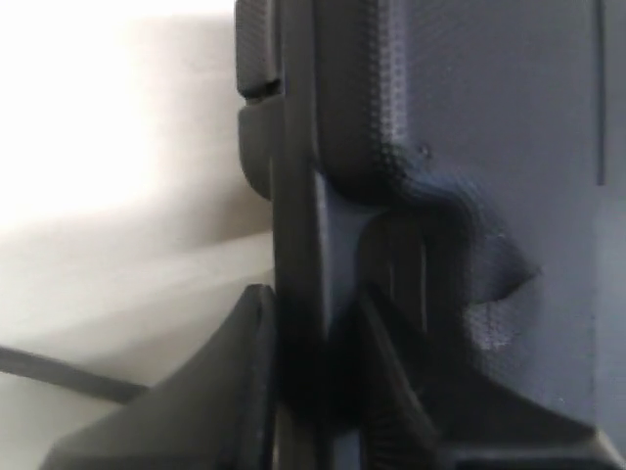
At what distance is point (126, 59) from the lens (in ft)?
0.611

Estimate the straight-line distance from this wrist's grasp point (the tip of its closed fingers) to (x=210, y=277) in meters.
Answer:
0.086

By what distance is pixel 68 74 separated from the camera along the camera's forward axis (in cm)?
17.8

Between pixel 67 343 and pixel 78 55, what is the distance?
0.343ft

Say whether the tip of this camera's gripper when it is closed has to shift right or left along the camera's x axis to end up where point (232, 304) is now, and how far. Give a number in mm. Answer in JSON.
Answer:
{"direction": "left", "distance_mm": 34}

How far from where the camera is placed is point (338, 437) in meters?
0.101

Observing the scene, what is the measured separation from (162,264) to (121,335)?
0.096ft

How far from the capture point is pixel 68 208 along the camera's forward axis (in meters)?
0.175

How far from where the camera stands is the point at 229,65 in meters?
0.203

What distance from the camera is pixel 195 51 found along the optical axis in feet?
0.646

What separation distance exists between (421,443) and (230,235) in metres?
0.154

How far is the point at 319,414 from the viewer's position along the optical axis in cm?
9.9

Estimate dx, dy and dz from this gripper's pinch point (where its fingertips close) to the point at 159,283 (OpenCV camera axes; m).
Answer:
(-0.060, -0.005, 0.067)

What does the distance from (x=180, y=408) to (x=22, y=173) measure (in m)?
0.139

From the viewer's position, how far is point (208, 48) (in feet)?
0.654

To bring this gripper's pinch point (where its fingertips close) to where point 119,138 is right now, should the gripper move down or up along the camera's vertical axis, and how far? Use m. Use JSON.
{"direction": "up", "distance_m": 0.060}

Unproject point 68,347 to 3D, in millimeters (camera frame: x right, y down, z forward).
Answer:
(-86, 47, 172)

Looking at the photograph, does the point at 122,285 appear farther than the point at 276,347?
Yes

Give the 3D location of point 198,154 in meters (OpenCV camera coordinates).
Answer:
(-0.046, -0.024, 0.195)

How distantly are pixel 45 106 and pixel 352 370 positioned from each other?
5.75 inches

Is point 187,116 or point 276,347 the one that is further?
point 187,116

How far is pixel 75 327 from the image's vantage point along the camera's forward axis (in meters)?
0.174

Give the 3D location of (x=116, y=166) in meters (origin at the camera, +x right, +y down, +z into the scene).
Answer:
(-0.073, -0.017, 0.183)

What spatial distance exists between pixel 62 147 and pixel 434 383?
15.8 centimetres
